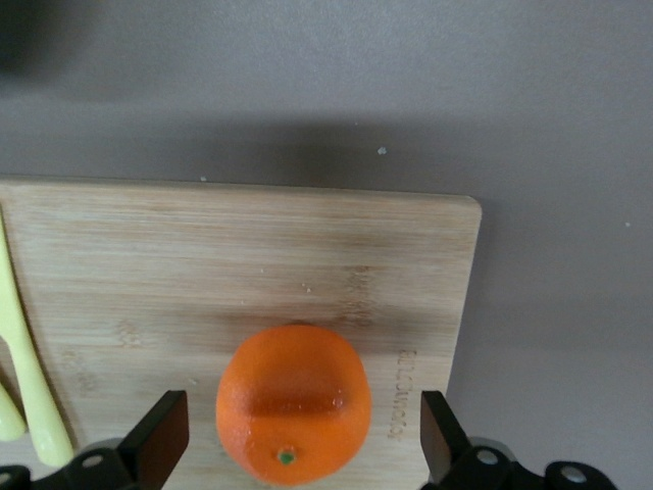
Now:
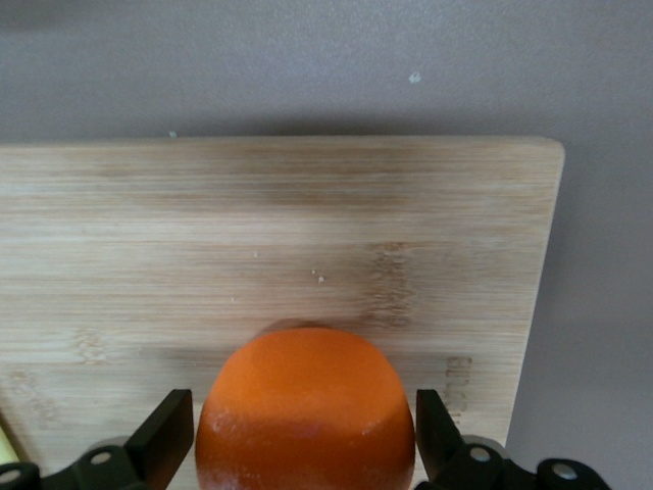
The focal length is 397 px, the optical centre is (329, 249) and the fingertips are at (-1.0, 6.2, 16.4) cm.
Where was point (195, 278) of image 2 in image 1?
[215, 285]
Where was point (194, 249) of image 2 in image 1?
[216, 265]
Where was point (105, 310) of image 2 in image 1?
[144, 307]
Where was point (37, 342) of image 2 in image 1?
[87, 329]
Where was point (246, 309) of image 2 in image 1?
[252, 310]
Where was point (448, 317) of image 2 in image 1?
[400, 321]
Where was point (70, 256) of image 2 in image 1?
[122, 266]
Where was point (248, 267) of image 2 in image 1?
[255, 280]
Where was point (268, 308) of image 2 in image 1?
[268, 310]
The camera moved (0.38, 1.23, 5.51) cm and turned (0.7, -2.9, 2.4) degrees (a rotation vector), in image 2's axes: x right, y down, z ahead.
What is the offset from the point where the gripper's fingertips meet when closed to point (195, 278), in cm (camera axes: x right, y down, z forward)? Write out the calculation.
In image 1: (215, 285)
Lens distortion: small
With the camera's turn undone = (215, 285) rotated by (-0.7, 2.9, -2.4) degrees = (238, 294)
Disparity in x = 238 - 195 = 43 px
Pixels from centre = 238 - 329 = -91 px
Depth = (focal length * move right - pixels from centre * move ahead) / disparity = (397 * 0.38 - (-91) * 5.51) / 43 = (150.86 - (-501.41)) / 43 = 652.27 / 43 = 15.2 cm
Right of the camera = (x - centre x) * depth / focal length = (195 - 329) * 15.2 / 397 = -5.1 cm
Down from the camera = (y - centre y) * depth / focal length = (278 - 249) * 15.2 / 397 = 1.1 cm
Offset = (right, down, depth) - fingertips = (-5.1, 1.1, 15.2) - (-1.0, 6.2, 16.4) = (-4.1, -5.1, -1.2) cm
Would closing now pinch that exact spot? no
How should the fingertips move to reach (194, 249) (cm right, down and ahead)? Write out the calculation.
In image 1: (216, 265)
Lens distortion: small
With the camera's turn undone = (216, 265) rotated by (-0.7, 2.9, -2.4) degrees = (238, 274)
Disparity in x = 238 - 194 = 44 px
Pixels from centre = 238 - 329 = -91 px
Depth = (focal length * move right - pixels from centre * move ahead) / disparity = (397 * 0.38 - (-91) * 5.51) / 44 = (150.86 - (-501.41)) / 44 = 652.27 / 44 = 14.8 cm
Right of the camera = (x - centre x) * depth / focal length = (194 - 329) * 14.8 / 397 = -5.0 cm
Down from the camera = (y - centre y) * depth / focal length = (249 - 249) * 14.8 / 397 = 0.0 cm
Offset = (right, down, depth) - fingertips = (-5.0, 0.0, 14.8) - (-1.0, 6.2, 16.4) = (-4.0, -6.2, -1.6) cm
Would closing now pinch that exact spot? no
